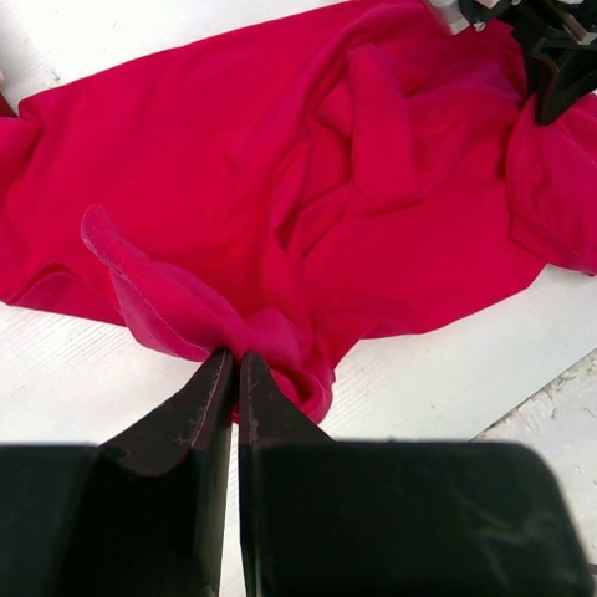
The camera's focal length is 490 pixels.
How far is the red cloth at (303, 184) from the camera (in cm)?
37.5
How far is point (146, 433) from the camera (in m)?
0.084
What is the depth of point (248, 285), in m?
0.370
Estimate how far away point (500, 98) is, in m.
0.358
